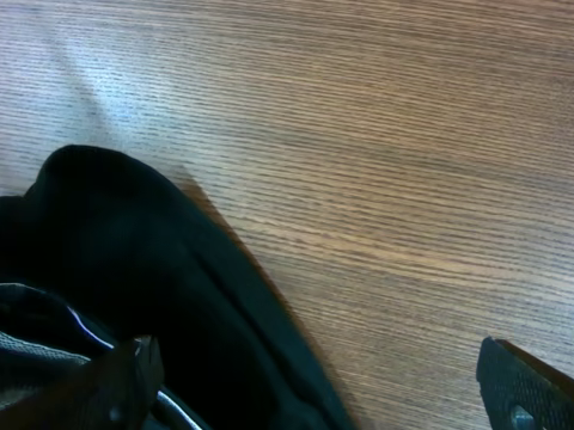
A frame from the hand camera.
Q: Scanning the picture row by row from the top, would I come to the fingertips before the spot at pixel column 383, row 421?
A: Yes
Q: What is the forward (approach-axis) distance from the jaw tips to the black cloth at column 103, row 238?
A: Approximately 4 inches
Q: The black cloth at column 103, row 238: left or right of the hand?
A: Left
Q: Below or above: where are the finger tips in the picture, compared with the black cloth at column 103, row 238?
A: Below
